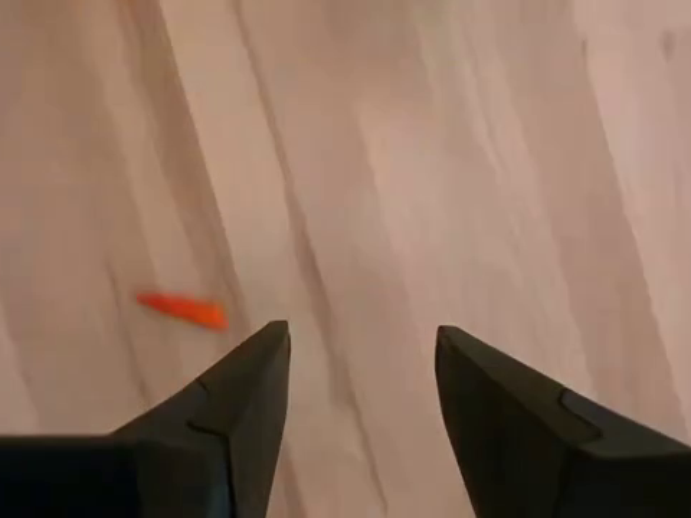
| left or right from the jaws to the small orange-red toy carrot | left |
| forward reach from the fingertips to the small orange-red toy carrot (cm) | 14.5 |
